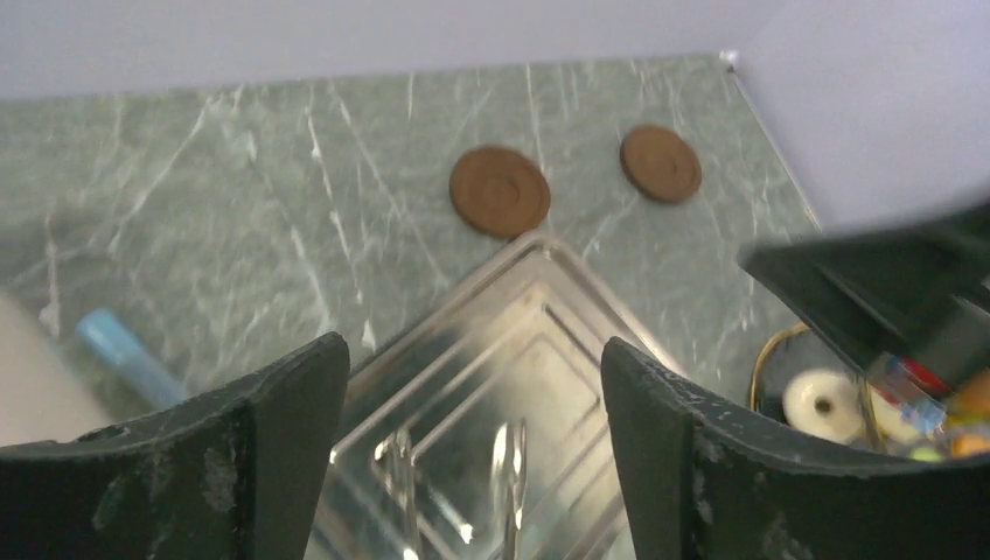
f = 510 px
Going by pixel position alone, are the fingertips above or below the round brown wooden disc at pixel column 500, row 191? below
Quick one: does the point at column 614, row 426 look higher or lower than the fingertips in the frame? lower
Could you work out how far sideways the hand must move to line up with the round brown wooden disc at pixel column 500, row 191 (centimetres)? 1.0 cm right
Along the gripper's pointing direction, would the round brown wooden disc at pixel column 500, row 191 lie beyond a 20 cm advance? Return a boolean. true
